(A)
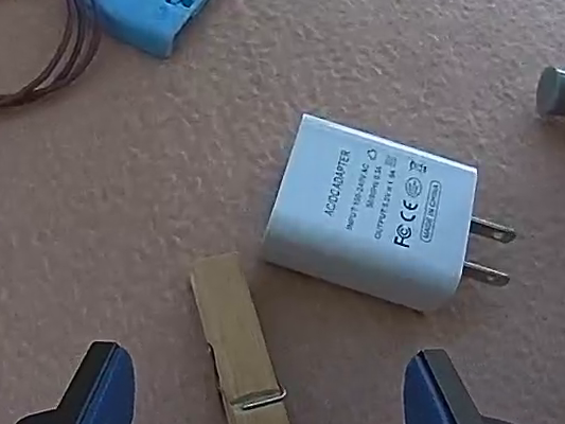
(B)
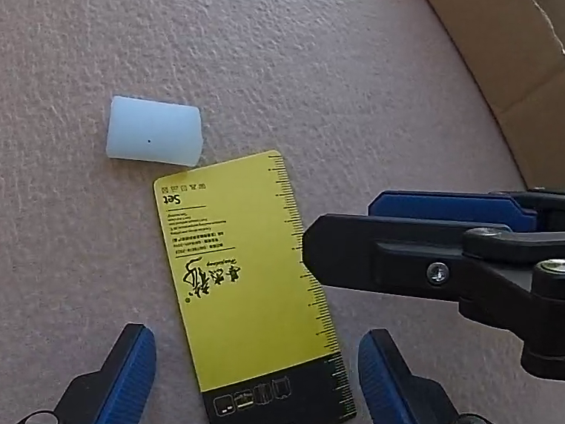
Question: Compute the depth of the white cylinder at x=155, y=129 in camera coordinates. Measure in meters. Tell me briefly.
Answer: About 0.139 m from the camera.

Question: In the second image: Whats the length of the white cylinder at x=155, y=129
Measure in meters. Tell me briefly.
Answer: Around 0.031 m long.

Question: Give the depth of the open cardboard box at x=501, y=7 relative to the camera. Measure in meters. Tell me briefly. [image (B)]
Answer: I'd estimate 0.209 m.

